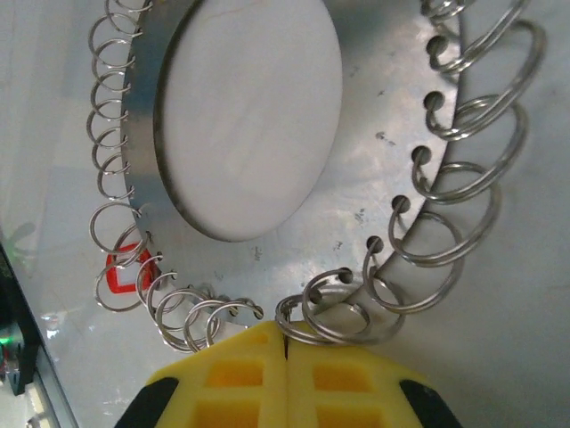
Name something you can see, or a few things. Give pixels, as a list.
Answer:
- keyring (434, 131)

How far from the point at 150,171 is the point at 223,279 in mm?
58

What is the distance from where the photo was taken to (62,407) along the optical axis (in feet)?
0.80

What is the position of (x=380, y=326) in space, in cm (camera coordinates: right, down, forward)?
(2.3, 2.7, 8.3)

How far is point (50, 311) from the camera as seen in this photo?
0.814 ft

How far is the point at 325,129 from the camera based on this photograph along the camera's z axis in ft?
0.30

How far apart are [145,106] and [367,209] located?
0.10 meters

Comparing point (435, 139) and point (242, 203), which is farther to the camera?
point (242, 203)

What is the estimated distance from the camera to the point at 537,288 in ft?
0.21

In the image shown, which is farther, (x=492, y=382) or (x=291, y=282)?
(x=291, y=282)

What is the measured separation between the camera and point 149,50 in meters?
0.14

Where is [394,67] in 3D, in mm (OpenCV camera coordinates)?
(25, -32, 76)

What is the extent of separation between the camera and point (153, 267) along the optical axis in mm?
145

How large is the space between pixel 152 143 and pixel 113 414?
0.15 m

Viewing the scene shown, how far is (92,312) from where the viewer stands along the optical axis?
19.9cm

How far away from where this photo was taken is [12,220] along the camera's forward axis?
305mm

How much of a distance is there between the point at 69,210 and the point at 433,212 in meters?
0.21

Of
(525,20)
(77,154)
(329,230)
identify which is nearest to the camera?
(525,20)
